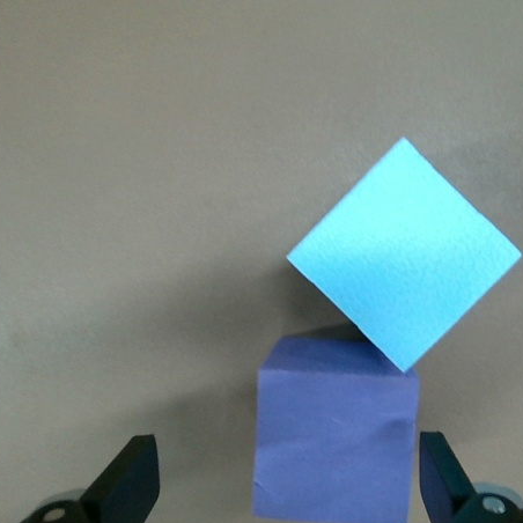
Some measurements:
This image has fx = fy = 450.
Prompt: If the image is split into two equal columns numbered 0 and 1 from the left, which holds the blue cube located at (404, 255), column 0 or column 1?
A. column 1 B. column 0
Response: A. column 1

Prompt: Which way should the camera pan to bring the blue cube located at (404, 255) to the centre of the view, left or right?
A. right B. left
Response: A. right

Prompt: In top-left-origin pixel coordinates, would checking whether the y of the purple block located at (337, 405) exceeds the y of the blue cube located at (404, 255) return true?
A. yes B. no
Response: A. yes

